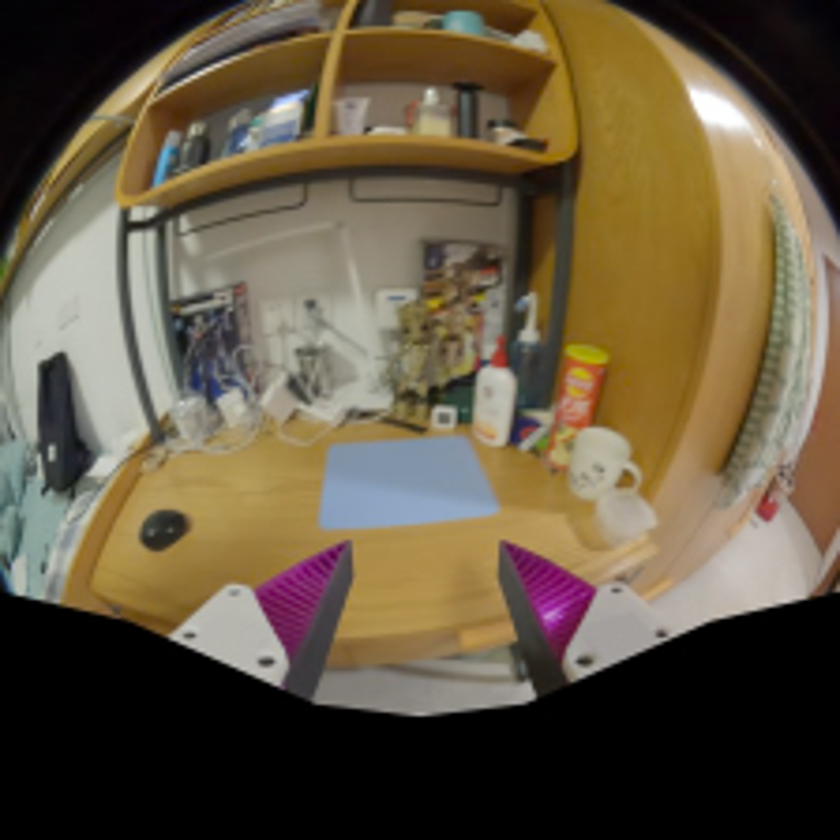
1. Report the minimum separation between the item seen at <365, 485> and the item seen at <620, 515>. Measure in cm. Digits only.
15
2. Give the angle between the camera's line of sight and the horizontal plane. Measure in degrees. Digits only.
31
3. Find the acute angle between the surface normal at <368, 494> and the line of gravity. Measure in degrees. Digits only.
1
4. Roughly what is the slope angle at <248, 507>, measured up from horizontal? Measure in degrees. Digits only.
0
